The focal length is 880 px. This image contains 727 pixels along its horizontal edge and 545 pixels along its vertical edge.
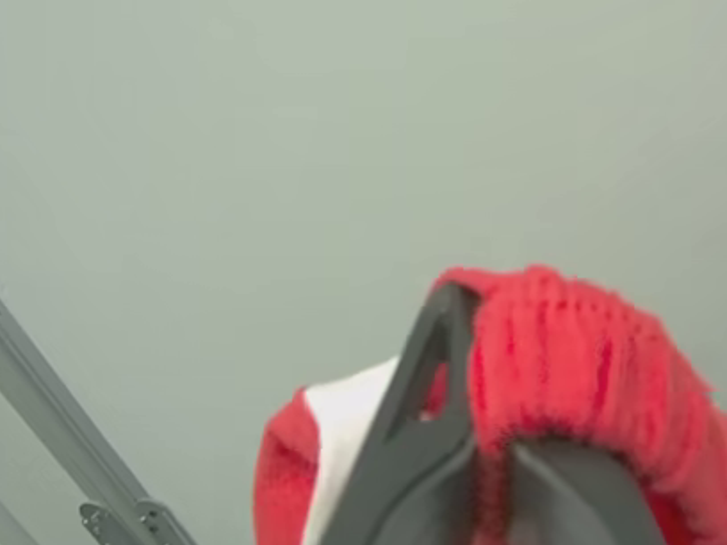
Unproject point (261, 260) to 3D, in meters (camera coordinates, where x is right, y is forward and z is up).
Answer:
(-0.080, 0.709, 0.011)

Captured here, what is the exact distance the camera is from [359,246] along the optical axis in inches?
26.61

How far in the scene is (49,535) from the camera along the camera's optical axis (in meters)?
0.825

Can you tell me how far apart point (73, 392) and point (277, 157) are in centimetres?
34.0

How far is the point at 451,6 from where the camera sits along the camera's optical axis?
0.564 m

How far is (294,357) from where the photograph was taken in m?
0.749

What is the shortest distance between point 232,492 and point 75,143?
1.179 ft

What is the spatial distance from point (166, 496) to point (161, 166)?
361 mm

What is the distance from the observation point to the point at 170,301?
0.755 metres

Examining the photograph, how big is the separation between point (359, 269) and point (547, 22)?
0.243 metres

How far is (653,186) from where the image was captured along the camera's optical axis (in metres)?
0.583

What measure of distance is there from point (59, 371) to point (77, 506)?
13.1cm

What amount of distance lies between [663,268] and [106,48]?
0.437 meters

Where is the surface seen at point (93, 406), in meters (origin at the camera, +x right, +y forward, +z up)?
(-0.250, 0.846, -0.125)

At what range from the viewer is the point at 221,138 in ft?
2.171

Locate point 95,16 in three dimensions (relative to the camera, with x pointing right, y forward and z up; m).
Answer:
(-0.190, 0.642, 0.184)

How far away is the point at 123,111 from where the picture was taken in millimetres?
675

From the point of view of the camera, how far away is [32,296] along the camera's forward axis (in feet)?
2.608
